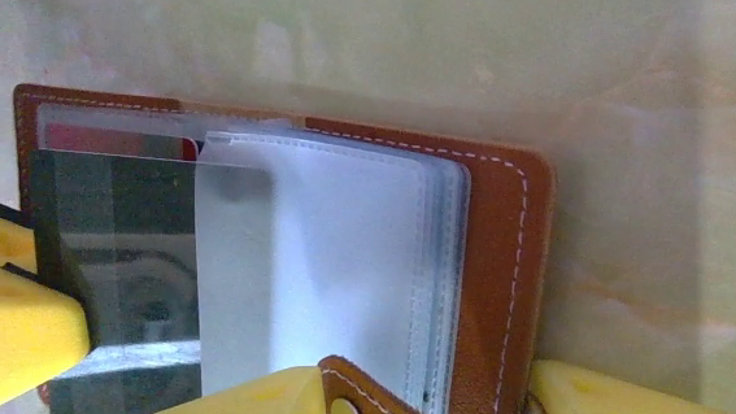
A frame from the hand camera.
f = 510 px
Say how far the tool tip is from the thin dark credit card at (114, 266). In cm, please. Something like 7.5 centimeters.
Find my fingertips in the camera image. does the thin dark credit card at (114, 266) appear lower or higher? The thin dark credit card at (114, 266) is higher in the camera image.
